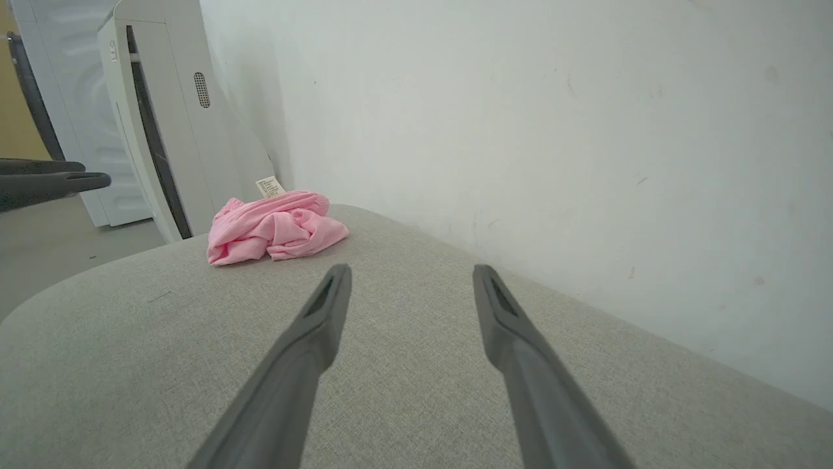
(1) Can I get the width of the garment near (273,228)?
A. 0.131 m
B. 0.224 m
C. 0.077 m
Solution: C
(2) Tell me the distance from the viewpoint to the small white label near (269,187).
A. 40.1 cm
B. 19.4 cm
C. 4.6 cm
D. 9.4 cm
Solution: A
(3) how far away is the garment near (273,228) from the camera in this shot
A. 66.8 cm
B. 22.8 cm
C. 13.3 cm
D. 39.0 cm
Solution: D
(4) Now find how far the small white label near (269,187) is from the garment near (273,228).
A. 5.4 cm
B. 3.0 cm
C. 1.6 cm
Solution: A
